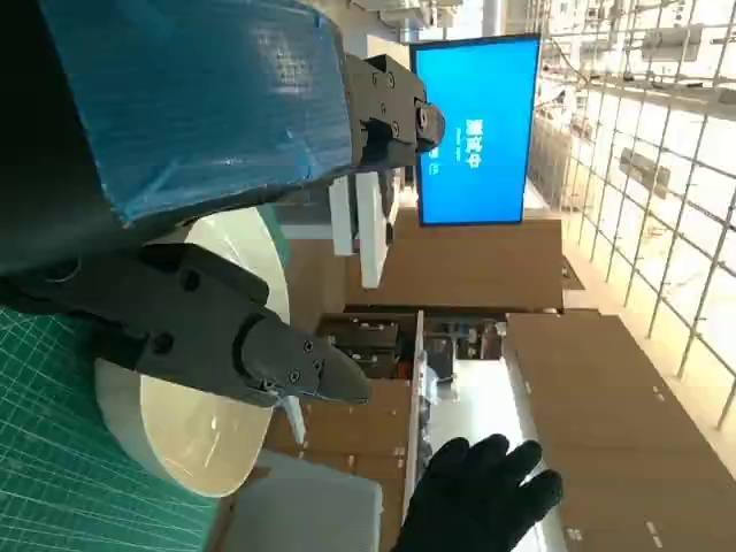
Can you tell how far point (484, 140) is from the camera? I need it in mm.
1354 mm
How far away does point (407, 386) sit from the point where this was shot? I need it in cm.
269.7 cm
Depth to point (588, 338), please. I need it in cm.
294.9 cm
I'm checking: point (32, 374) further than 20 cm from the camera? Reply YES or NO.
YES
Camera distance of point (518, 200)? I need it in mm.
1441 mm
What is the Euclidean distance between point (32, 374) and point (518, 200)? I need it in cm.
140.5 cm
